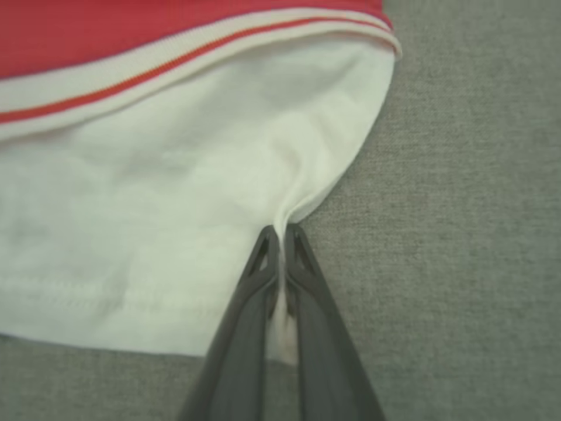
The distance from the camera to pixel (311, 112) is 10.7 cm.
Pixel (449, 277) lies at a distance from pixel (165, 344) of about 9.1 cm.
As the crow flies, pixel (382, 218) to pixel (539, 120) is 7.1 cm.
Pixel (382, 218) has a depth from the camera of 9.8 cm.
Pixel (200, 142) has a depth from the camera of 10.3 cm.
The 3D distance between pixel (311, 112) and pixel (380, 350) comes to 8.3 cm.
